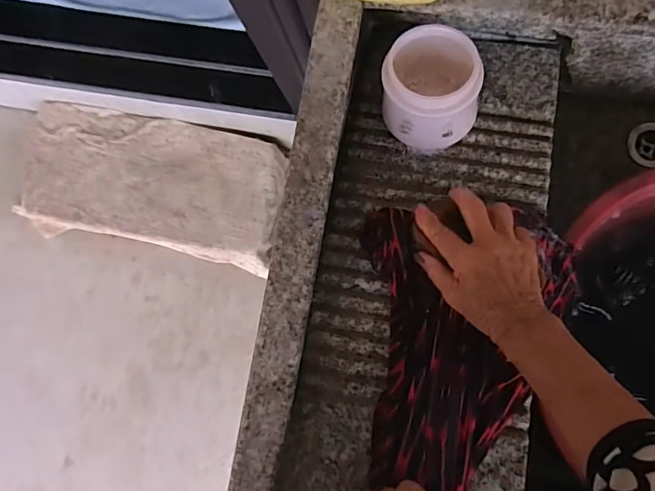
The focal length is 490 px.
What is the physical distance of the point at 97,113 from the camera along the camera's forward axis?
3.934ft

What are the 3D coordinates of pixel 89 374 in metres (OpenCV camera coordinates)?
(-0.566, 0.312, 1.233)

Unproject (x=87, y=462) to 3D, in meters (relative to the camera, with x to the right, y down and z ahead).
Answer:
(-0.564, 0.520, 1.220)

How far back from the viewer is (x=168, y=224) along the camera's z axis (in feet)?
3.771

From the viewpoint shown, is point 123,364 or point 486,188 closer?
point 486,188

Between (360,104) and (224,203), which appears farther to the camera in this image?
(224,203)

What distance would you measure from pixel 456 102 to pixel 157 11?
33.59 inches

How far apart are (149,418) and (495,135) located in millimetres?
1089

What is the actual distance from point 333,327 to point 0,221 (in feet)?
4.102

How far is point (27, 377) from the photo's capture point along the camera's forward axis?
123.4 centimetres

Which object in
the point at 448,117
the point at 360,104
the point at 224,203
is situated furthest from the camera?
the point at 224,203

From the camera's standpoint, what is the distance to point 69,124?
1219 mm

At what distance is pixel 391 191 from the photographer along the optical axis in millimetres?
498

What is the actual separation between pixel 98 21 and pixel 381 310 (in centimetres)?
98.4

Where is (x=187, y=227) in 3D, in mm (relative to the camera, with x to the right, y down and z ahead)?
(-310, -39, 1141)

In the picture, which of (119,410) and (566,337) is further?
(119,410)

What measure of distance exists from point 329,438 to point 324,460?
0.71 inches

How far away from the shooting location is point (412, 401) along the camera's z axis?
1.363 ft

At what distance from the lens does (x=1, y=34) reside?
1137 millimetres

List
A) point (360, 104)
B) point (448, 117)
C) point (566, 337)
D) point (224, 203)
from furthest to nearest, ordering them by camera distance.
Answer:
1. point (224, 203)
2. point (360, 104)
3. point (448, 117)
4. point (566, 337)

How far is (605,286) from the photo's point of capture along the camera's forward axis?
0.482 meters

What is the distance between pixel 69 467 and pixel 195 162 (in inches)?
30.95

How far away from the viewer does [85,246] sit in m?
1.267
